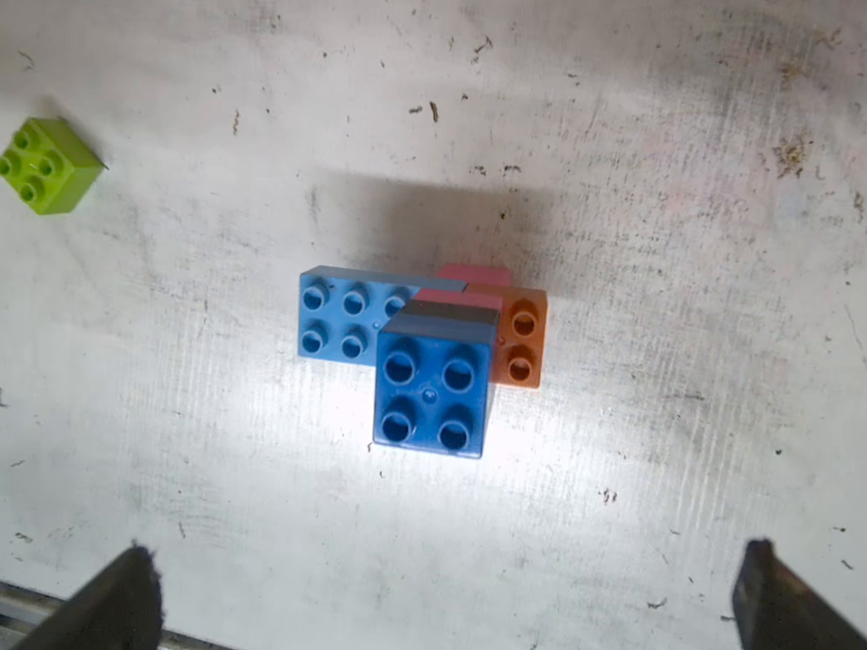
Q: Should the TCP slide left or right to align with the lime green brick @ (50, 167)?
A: Left.
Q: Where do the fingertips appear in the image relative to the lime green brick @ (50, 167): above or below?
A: Below.
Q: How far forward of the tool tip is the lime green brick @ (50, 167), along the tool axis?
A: ~7.6 inches.
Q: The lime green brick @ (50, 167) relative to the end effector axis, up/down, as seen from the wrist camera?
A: 0.4 inches up.
